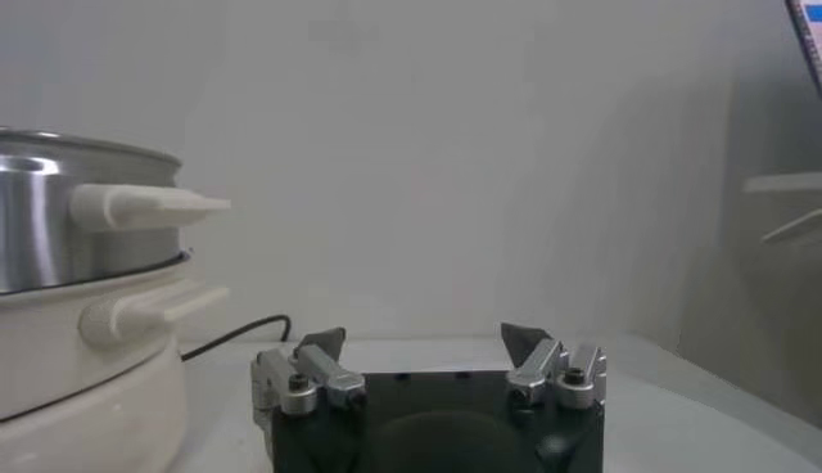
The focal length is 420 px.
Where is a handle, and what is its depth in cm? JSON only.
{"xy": [112, 207], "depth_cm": 20.6}
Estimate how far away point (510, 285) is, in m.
0.59
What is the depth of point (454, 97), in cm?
56.3
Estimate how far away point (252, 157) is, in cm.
55.7
